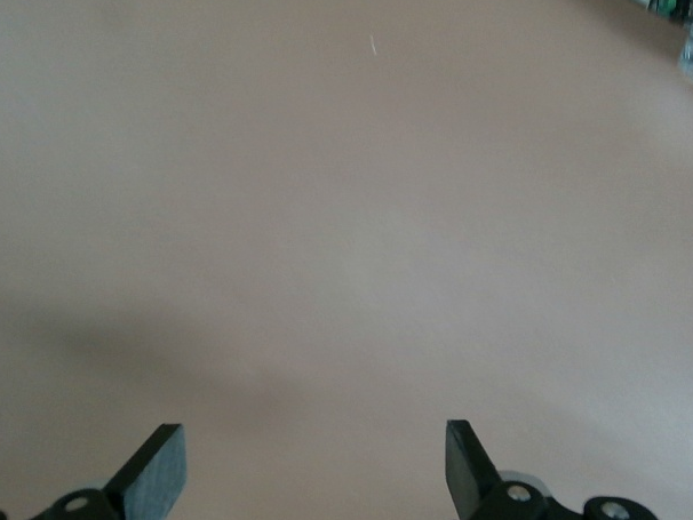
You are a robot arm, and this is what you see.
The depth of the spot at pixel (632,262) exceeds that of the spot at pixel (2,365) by 10.3 cm.
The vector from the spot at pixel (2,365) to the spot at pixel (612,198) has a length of 55.3 cm.
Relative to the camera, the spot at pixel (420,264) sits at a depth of 39.8 cm.
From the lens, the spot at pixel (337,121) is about 38.8 cm away.
